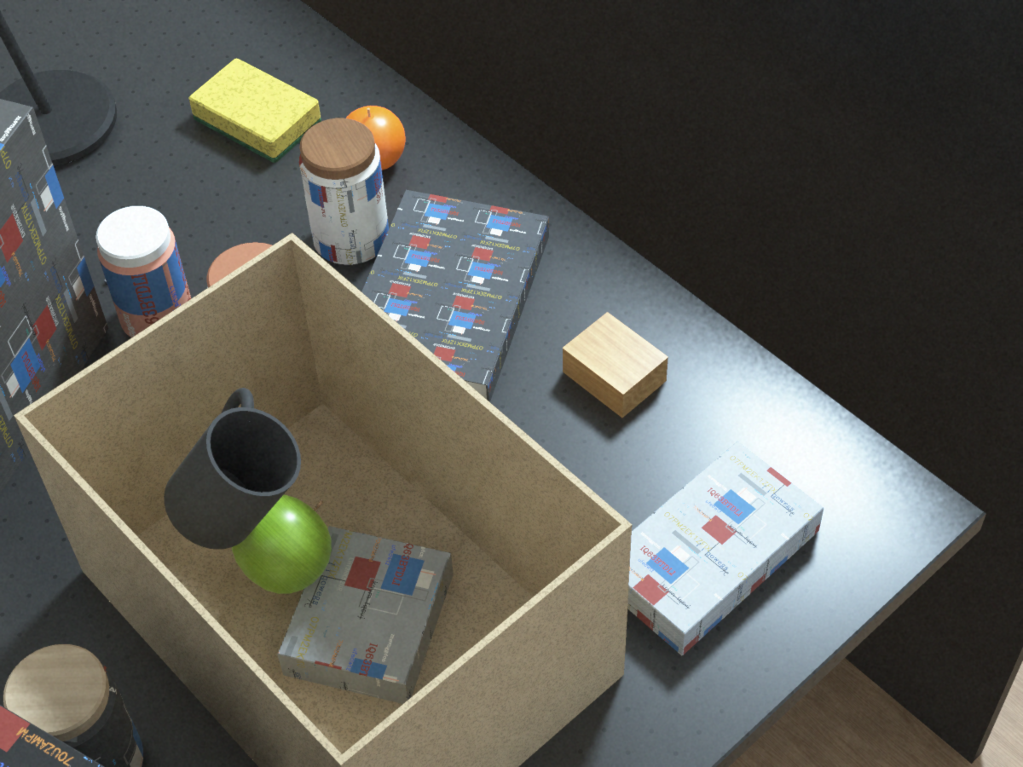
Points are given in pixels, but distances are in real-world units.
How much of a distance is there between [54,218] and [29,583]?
1.007ft

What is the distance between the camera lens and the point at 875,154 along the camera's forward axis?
159.6 cm

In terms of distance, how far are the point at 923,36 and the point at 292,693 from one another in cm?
76.7

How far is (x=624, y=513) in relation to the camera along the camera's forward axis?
1439 mm

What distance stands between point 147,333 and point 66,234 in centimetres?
22.1

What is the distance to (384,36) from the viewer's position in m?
2.204

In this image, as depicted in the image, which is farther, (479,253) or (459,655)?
(479,253)

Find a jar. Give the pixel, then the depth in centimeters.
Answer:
(343,190), 153.2 centimeters

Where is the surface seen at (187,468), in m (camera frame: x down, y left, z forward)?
(0.063, 0.240, 1.252)

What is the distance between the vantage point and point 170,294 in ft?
5.002

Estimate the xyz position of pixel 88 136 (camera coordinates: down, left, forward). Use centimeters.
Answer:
(-24.9, 42.7, 171.0)

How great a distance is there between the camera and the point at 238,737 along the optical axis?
1302 mm

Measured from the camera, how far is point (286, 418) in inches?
58.62

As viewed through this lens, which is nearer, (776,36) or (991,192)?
(991,192)

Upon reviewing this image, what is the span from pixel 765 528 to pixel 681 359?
0.216 metres

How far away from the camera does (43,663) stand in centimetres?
122.5

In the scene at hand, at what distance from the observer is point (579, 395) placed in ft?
4.978

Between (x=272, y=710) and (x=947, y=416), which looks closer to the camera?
(x=272, y=710)

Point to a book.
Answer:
[459,279]
